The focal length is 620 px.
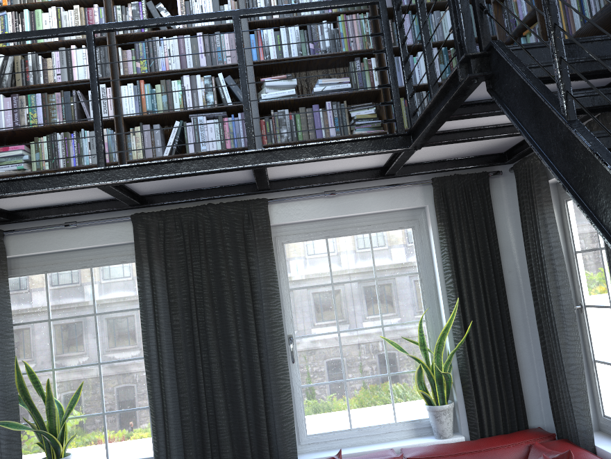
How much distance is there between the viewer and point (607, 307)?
3607 mm

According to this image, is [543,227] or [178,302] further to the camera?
[178,302]

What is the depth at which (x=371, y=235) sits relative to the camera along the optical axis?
4.49 m

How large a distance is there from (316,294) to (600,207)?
291 cm

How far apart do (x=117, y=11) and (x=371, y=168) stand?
205 centimetres

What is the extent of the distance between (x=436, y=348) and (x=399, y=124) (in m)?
1.55

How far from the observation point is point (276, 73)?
14.5 feet

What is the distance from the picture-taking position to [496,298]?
4187mm

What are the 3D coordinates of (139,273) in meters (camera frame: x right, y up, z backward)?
(-1.12, -0.30, -4.20)

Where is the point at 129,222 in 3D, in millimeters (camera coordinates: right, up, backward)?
(-1227, 47, -4305)

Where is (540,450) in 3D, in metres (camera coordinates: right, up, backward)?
(1.32, -1.24, -3.47)

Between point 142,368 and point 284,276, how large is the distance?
1179 mm

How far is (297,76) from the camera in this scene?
14.6ft

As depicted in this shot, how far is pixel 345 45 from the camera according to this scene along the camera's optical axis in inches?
165

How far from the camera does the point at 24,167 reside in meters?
4.07

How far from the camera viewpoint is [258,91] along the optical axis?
4416 mm

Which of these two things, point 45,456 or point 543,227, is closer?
point 543,227

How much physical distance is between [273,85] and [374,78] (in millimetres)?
691

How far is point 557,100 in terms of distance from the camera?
1864 mm

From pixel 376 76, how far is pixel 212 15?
1245 millimetres

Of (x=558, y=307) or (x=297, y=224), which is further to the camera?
(x=297, y=224)
